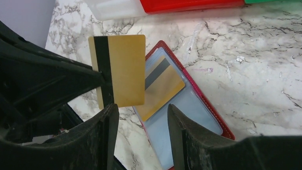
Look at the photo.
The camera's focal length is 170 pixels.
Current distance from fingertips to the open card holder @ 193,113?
I'd put it at 7.7 cm.
